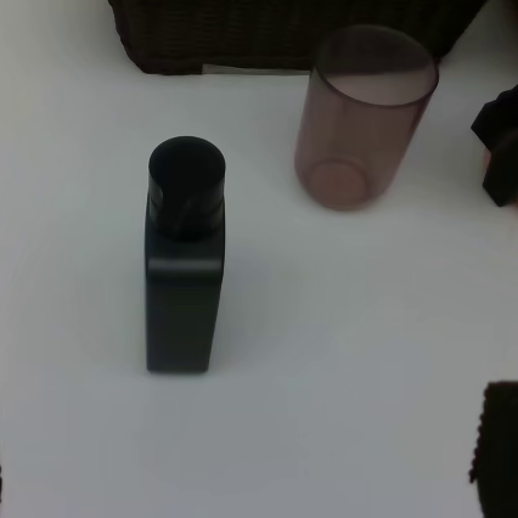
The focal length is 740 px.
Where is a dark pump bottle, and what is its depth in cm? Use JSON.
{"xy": [186, 202], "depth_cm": 27.7}
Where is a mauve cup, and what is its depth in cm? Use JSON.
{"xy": [375, 79], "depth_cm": 41.6}
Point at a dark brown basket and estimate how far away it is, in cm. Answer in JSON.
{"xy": [221, 0], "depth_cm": 46.7}
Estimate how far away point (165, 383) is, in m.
0.39
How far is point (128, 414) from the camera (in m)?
0.38
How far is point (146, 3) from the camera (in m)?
0.47
